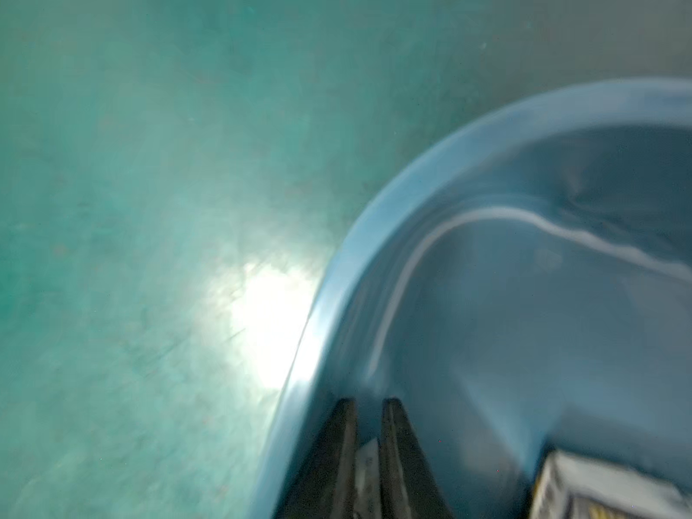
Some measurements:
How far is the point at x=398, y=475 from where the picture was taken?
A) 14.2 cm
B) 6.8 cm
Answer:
B
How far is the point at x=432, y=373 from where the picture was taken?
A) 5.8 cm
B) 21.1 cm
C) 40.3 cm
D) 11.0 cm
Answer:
D
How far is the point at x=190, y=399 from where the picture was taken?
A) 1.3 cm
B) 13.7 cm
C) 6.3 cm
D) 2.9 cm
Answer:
B
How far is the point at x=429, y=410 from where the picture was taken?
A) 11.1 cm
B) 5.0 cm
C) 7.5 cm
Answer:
A
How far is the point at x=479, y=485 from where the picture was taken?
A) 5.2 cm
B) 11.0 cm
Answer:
B
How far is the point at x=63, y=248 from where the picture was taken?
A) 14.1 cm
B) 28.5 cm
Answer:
A
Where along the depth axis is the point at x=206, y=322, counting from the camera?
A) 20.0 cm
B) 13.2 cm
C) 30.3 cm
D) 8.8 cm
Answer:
B
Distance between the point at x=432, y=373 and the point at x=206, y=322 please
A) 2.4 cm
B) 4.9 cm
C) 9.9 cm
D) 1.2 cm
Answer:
C
